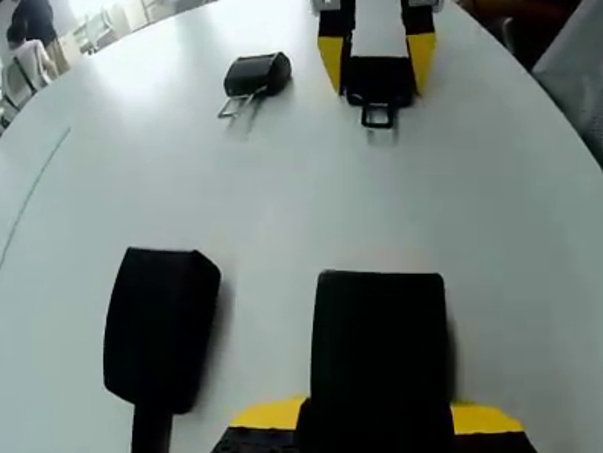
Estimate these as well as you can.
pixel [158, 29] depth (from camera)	52 centimetres.
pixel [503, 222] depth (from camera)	15 centimetres.
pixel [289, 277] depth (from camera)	15 centimetres.
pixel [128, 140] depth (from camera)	27 centimetres.
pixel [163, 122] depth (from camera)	27 centimetres.
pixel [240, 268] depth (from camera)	16 centimetres.
